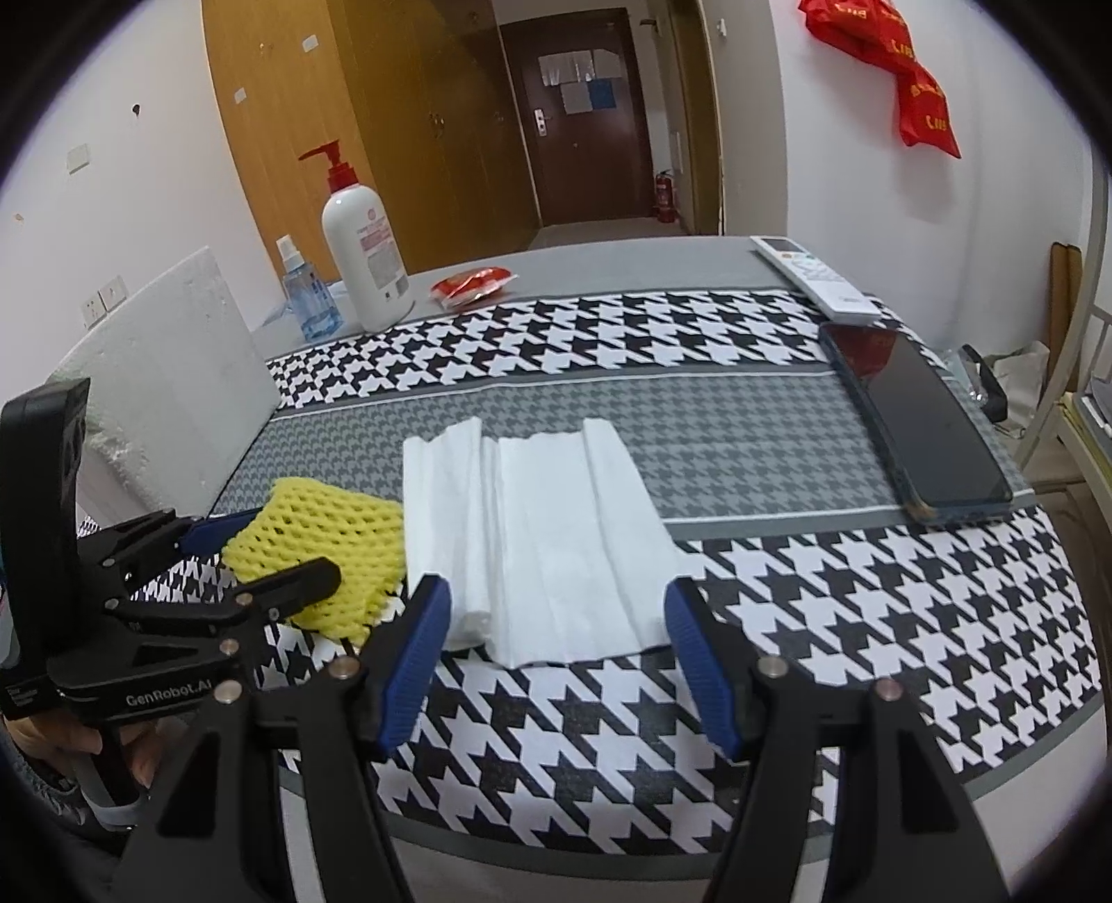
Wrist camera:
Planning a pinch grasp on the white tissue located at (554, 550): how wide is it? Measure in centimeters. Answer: In reality, the white tissue located at (554, 550) is 10.5 centimeters wide.
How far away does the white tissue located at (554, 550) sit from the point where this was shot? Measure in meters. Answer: From where the picture was taken, the white tissue located at (554, 550) is about 0.168 meters away.
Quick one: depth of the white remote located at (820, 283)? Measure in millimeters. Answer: The z-distance from the camera to the white remote located at (820, 283) is 270 millimeters.
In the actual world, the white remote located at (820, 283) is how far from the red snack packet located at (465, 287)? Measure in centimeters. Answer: A straight line from the white remote located at (820, 283) to the red snack packet located at (465, 287) would be 30.3 centimeters long.
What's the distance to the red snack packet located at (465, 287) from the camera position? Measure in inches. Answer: The estimated depth of the red snack packet located at (465, 287) from the camera is 13.6 inches.
